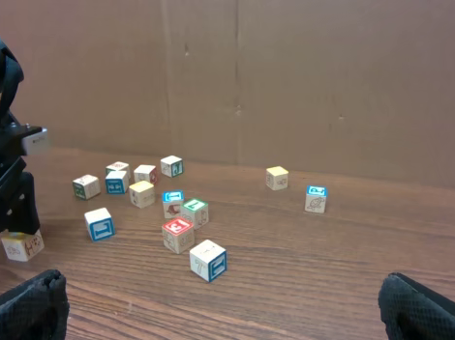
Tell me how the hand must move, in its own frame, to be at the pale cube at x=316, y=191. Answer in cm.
The hand-frame displacement from the fingertips to the pale cube at x=316, y=191 is 12.7 cm right, 15.4 cm down and 35.2 cm forward.
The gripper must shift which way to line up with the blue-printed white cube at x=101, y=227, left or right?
That's left.
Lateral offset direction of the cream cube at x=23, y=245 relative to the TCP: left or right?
The cream cube at x=23, y=245? left.
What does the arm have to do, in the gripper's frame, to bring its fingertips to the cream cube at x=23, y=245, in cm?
In the gripper's own frame, the offset from the fingertips to the cream cube at x=23, y=245 is 25.4 cm left, 16.8 cm down and 23.5 cm forward.
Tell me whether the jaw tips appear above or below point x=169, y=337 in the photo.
In the photo, the jaw tips are above point x=169, y=337.
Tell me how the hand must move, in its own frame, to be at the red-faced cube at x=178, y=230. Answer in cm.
In the end effector's own frame, reaching the red-faced cube at x=178, y=230 takes a move of 6.7 cm left, 15.9 cm down and 25.7 cm forward.
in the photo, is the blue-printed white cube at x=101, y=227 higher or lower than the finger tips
The blue-printed white cube at x=101, y=227 is higher in the photo.
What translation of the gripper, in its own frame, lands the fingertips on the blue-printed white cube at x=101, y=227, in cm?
Move the gripper 17.6 cm left, 17.1 cm down and 28.0 cm forward.
